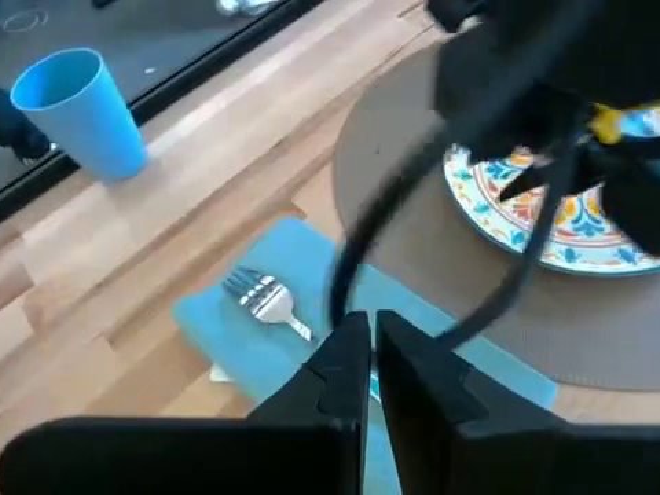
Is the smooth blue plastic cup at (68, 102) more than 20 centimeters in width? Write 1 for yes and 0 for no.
0
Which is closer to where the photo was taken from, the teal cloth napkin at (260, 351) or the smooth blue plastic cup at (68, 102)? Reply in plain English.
In this photo, of the teal cloth napkin at (260, 351) and the smooth blue plastic cup at (68, 102), the one closer to the camera is the teal cloth napkin.
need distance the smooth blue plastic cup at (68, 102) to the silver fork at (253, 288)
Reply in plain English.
Measured in 3D, the distance from the smooth blue plastic cup at (68, 102) to the silver fork at (253, 288) is 21.3 centimeters.
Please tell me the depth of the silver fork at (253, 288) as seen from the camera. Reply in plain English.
The camera sees the silver fork at (253, 288) at a depth of 32.9 centimeters.
